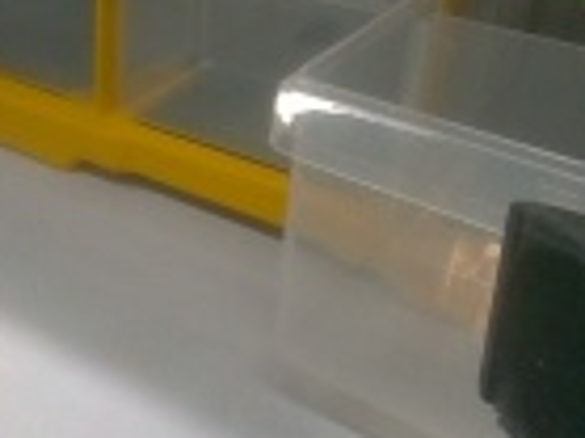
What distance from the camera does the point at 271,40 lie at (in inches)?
12.28

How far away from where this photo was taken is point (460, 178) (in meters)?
0.179

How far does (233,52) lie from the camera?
12.63 inches

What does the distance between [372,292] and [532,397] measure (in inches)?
4.86

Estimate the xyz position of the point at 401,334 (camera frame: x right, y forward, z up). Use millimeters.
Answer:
(22, 216, -25)

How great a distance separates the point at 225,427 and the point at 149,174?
121 millimetres

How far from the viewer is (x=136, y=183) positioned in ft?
1.175

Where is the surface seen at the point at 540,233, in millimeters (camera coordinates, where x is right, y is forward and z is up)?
(21, 90, -1)

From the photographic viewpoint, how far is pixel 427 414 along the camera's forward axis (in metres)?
0.223

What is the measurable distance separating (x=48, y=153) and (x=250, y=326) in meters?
0.122

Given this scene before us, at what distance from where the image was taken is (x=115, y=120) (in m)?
0.351

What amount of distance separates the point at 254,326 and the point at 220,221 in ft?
0.197

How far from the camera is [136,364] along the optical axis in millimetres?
272

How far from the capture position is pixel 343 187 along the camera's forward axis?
0.209m

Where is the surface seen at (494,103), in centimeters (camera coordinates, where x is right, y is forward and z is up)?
(4.9, 25.5, 3.0)

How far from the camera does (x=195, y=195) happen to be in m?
0.354

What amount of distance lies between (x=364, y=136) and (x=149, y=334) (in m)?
0.124
